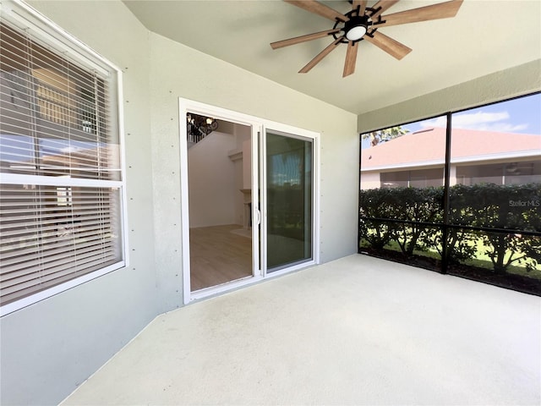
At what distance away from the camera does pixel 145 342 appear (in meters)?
1.77

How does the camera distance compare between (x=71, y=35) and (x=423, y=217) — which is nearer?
(x=71, y=35)

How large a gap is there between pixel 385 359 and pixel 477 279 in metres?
2.66

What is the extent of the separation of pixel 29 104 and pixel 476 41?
3819mm

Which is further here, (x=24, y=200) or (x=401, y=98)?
(x=401, y=98)

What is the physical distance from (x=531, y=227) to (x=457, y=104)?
1.92 metres

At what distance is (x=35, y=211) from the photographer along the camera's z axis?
3.78ft

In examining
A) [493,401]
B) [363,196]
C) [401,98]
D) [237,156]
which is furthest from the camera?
[237,156]

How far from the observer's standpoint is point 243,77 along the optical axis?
2676 millimetres

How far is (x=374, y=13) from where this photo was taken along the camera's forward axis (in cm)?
160

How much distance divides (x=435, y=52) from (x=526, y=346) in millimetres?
2970

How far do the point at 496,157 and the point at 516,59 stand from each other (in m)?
1.21

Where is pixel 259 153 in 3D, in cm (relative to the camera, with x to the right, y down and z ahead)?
(-15, -71, 295)

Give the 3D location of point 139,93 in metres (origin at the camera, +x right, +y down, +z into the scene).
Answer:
(-1.21, -1.01, 1.89)

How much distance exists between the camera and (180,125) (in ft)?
7.38

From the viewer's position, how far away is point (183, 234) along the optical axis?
2.29 metres

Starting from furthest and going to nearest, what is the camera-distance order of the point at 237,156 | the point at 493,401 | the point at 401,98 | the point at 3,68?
the point at 237,156 > the point at 401,98 > the point at 493,401 > the point at 3,68

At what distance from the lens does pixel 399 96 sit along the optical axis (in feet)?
11.1

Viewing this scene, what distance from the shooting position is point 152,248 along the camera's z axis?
2068 millimetres

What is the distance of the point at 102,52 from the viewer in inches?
60.6

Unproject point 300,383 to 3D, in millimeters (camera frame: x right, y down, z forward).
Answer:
(202, 1217, 1382)

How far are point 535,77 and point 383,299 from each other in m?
3.25

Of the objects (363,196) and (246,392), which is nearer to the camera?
(246,392)
